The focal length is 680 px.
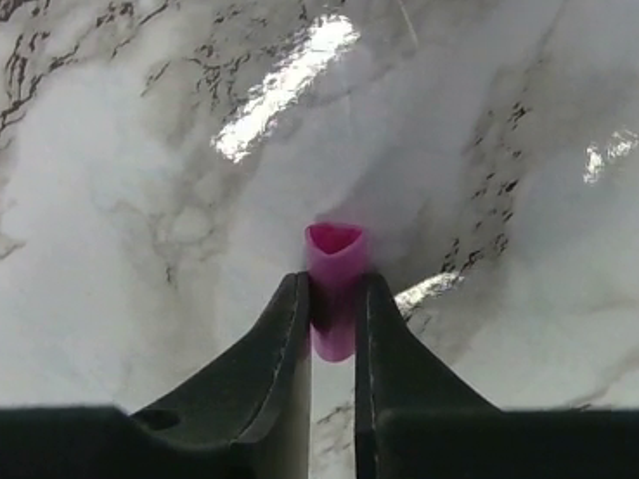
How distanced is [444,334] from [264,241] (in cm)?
4.6

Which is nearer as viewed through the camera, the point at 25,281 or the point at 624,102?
the point at 624,102

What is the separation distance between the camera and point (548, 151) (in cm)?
12.4

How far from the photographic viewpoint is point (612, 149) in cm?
12.0

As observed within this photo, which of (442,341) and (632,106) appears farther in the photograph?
(442,341)

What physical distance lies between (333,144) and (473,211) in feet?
0.102

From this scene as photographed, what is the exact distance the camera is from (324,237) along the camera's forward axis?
14.6 centimetres

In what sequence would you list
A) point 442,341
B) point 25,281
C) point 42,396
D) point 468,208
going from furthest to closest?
point 42,396
point 25,281
point 442,341
point 468,208

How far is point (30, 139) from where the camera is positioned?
0.156m

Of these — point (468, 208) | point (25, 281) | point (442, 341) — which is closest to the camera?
point (468, 208)

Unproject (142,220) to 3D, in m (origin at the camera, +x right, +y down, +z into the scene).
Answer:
(-0.041, -0.005, 0.160)

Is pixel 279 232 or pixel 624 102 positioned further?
pixel 279 232

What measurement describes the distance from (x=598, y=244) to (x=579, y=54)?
0.039 meters

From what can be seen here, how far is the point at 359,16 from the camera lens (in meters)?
0.120

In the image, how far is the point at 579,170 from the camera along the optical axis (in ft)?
0.407

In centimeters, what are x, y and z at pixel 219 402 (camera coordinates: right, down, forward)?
(-1.2, 1.9, 8.4)

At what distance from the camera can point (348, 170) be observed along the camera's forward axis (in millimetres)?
138

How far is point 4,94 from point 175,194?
1.69 inches

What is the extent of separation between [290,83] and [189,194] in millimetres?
37

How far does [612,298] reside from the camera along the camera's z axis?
0.449ft

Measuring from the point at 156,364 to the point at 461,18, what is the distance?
0.402ft

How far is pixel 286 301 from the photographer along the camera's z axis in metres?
0.125

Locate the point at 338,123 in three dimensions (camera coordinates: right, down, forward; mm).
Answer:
(4, -23, 133)
